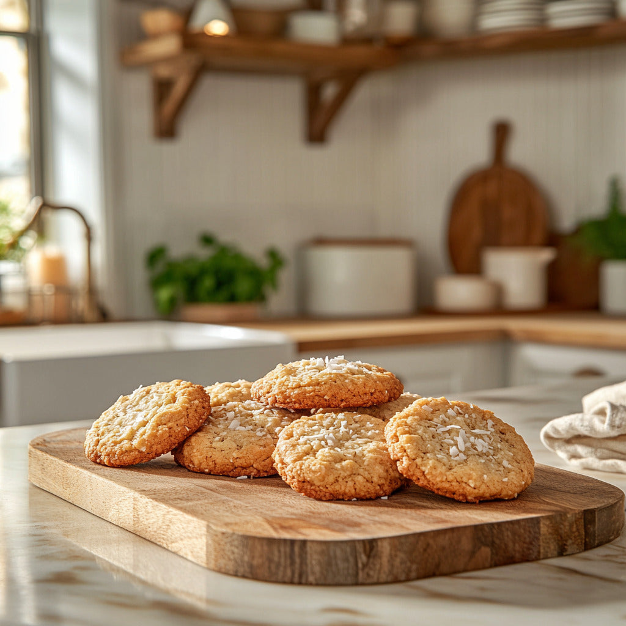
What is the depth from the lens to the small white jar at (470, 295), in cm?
303.5
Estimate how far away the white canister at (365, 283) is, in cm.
304.3
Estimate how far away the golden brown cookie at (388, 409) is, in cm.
81.4
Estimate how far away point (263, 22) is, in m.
2.875
